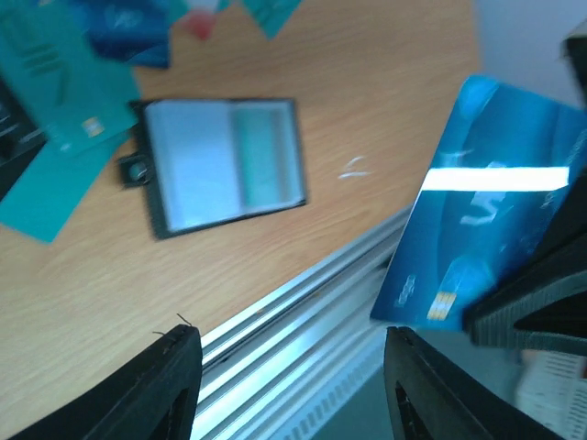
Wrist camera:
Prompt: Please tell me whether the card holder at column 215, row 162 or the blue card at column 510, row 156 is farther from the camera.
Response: The card holder

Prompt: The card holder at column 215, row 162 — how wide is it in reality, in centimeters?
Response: 10.0 cm

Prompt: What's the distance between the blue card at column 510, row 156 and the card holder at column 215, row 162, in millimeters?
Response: 224 mm

